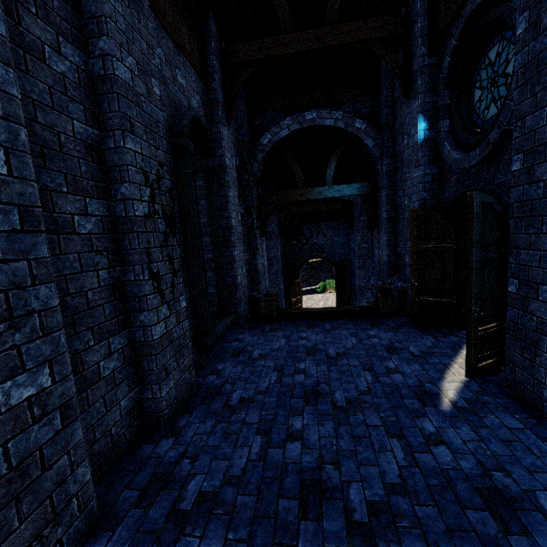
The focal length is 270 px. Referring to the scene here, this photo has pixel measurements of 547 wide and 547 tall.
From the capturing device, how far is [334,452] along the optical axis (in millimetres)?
2877

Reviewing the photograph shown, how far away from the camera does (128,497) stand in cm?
255

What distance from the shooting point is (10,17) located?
2.17m

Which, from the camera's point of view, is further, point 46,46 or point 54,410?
point 46,46

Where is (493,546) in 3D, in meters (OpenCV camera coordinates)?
(1.56, 1.93, 1.94)

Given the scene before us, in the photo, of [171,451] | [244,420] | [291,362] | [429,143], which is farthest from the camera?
[429,143]

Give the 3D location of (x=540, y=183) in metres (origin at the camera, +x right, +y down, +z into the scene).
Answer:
(2.87, -0.97, 2.94)

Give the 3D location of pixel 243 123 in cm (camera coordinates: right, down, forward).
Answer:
(-103, -509, 927)

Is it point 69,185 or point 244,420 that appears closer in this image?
point 69,185

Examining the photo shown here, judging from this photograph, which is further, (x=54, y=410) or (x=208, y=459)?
(x=208, y=459)

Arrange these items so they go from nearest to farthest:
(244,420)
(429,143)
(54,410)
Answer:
(54,410)
(244,420)
(429,143)

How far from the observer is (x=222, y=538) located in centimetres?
213

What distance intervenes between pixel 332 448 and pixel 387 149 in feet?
28.9

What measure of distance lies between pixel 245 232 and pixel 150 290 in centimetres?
641

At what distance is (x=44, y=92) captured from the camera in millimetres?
2414

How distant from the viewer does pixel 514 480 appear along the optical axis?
2408 mm

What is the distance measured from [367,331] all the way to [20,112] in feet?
20.7

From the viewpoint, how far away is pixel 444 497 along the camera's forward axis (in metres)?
2.31

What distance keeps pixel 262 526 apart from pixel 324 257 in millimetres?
17546

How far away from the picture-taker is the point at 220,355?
5.57m

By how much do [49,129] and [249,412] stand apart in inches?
148

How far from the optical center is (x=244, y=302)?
7.67 meters

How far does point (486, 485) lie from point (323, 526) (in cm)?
150
